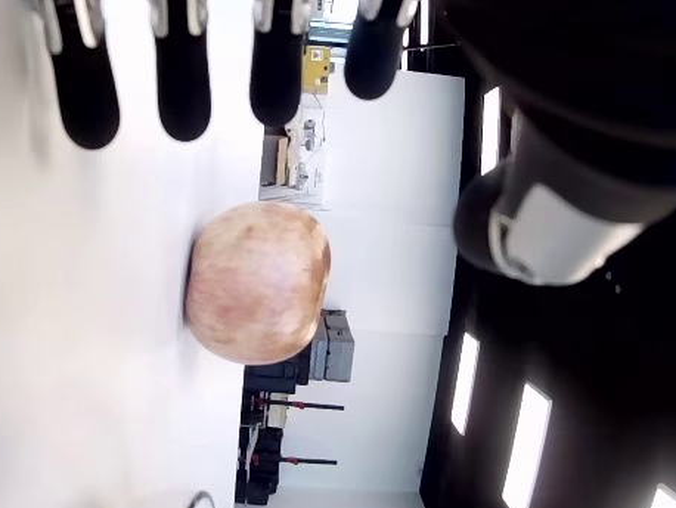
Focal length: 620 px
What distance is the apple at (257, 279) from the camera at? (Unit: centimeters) ~27.8 cm
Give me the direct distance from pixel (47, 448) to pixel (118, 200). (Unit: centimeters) ~8.6 cm
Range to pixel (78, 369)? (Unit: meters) ~0.163 m
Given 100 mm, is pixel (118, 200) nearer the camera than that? No
